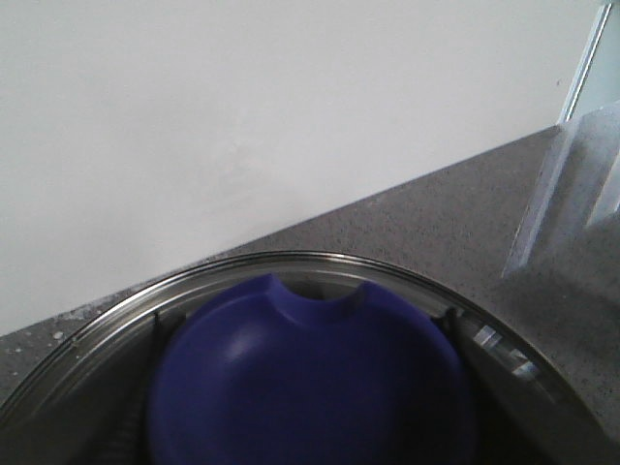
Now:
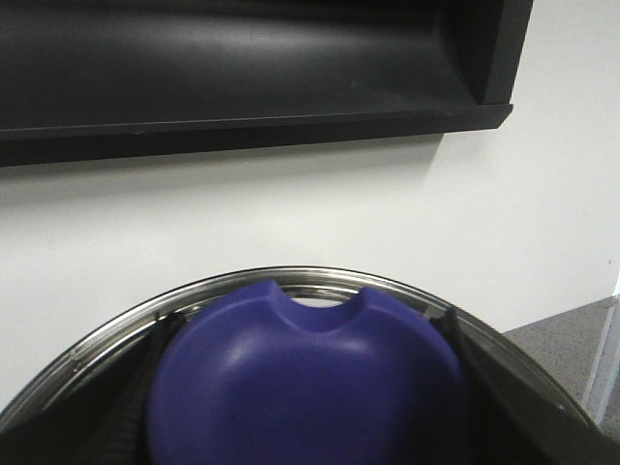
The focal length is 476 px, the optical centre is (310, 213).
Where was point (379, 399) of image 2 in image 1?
moved
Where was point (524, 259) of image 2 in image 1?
[465, 76]
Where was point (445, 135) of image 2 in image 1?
out of view
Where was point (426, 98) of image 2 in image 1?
out of view
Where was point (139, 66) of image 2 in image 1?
out of view
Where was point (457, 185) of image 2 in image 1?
out of view
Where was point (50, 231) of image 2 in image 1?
out of view
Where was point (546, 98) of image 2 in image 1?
out of view
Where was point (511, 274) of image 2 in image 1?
[448, 96]
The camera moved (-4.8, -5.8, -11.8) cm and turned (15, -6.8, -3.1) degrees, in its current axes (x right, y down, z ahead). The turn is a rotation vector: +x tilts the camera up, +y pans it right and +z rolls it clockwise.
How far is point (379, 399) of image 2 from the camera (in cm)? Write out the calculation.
Same point in image 1: it moved, so can't triangulate
Depth: about 8.6 cm
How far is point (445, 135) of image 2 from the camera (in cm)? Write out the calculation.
Same point in image 1: out of view, so can't triangulate
Depth: about 47.9 cm
